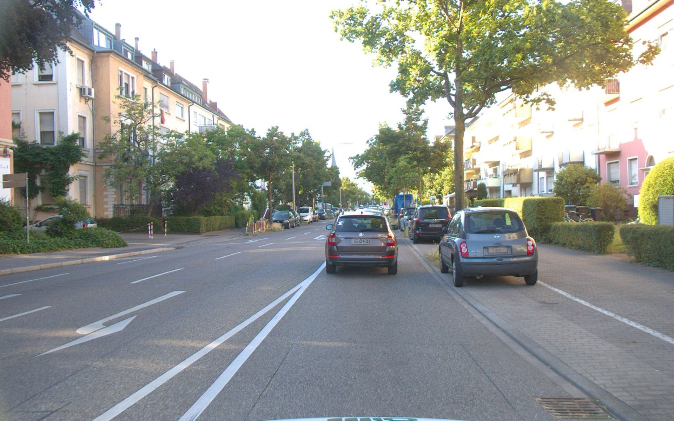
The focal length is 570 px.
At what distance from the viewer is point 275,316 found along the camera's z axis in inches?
321

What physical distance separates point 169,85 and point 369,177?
24.0 m

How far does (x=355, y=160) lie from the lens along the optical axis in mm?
63815

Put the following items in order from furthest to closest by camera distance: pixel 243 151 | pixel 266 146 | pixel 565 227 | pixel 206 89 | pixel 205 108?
pixel 206 89 > pixel 205 108 > pixel 266 146 > pixel 243 151 > pixel 565 227

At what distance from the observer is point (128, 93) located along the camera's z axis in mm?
41981

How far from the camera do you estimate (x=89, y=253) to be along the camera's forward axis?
22993mm

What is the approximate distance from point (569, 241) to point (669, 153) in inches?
449

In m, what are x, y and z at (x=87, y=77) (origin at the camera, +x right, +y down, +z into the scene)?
(-17.09, -8.27, 37.92)

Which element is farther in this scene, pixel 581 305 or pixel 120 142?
pixel 120 142

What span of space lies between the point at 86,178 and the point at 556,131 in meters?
34.3

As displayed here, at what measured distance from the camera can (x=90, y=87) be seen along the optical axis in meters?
38.5

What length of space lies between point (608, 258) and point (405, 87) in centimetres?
870

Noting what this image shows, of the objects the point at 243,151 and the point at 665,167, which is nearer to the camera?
the point at 665,167

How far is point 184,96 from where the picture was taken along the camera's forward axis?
53.9 m

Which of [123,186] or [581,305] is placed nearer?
[581,305]

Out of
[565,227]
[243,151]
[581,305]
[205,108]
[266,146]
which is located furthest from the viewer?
[205,108]

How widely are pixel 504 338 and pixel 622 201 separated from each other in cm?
2623

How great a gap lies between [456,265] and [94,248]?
61.7ft

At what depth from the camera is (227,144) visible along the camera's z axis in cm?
4391

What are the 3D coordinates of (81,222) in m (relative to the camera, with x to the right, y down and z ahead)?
(-11.48, 0.63, 24.91)

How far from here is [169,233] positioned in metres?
37.9

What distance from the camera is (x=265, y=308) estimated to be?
28.7 feet

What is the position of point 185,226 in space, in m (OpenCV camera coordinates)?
(-10.48, 1.21, 37.78)
